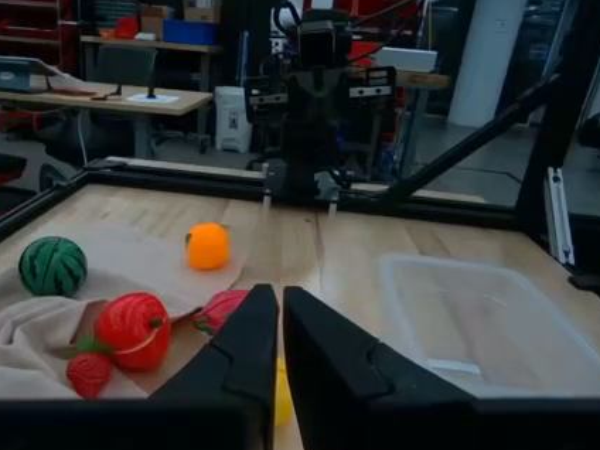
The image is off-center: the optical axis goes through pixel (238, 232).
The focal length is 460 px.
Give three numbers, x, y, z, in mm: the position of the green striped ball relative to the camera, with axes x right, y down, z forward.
-171, 28, 426
